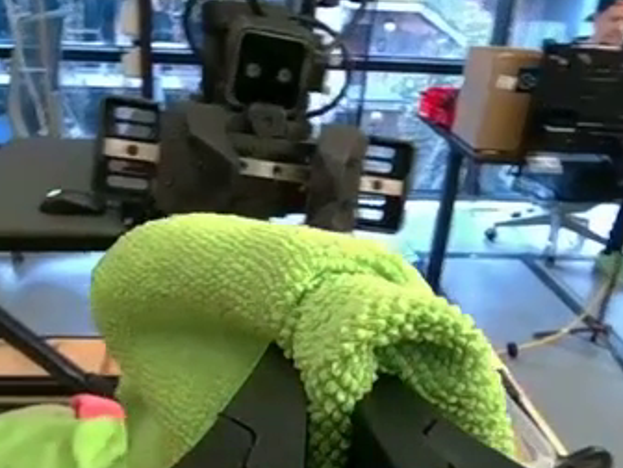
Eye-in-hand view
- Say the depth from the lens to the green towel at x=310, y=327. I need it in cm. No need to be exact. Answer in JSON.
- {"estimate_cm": 9}
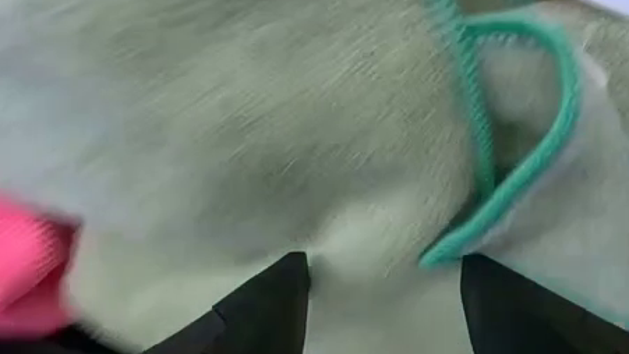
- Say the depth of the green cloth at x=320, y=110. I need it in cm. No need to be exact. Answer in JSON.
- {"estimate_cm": 10}
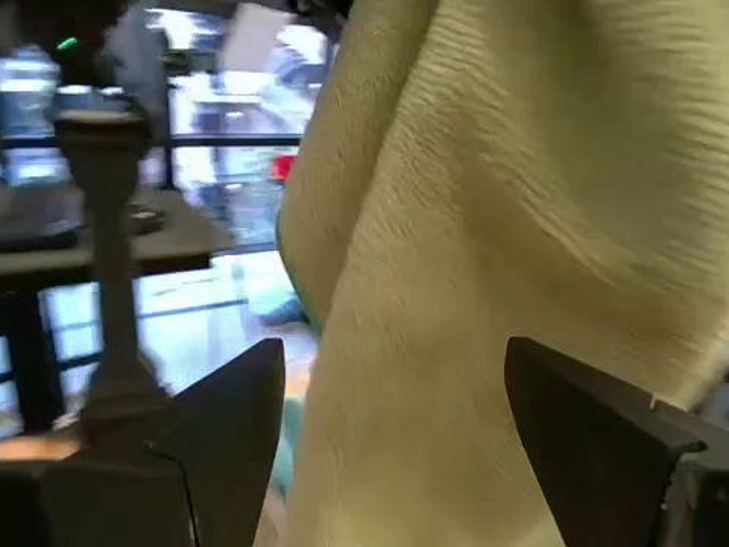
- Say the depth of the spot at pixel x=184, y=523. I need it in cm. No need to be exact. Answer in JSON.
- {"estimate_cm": 6}
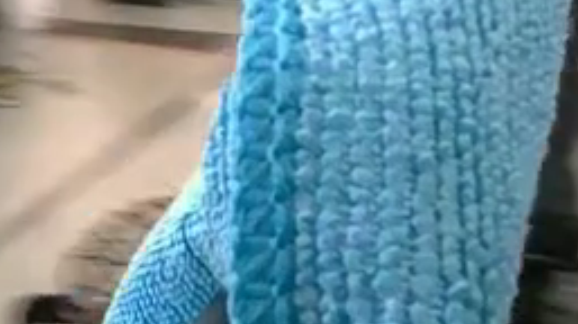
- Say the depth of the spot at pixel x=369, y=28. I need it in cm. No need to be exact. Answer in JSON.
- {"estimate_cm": 8}
